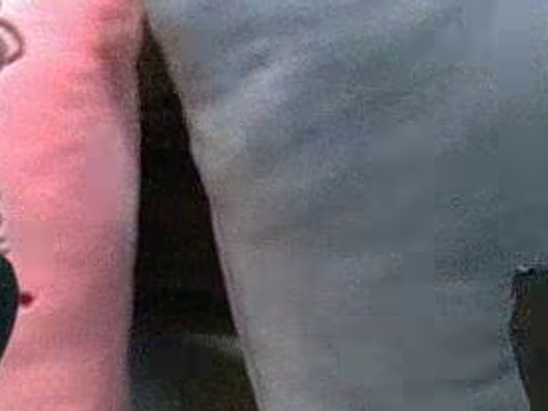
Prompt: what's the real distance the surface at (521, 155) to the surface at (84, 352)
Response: 9.2 in.

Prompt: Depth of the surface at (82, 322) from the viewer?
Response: 16.0 in.

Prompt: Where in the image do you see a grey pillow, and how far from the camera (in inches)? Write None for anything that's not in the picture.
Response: (441, 241), 13.0 in

